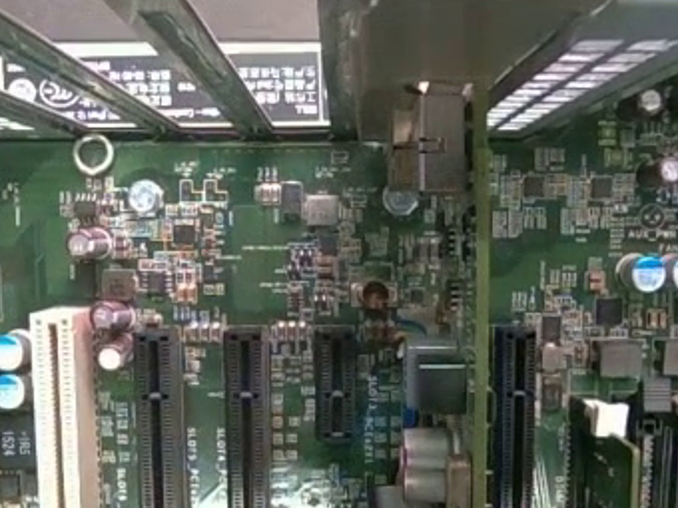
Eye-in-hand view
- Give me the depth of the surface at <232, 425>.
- 18.3 cm.
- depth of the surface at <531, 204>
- 18.3 cm.
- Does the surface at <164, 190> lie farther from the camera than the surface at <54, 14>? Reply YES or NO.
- YES.
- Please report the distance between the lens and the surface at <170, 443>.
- 18.2 cm.
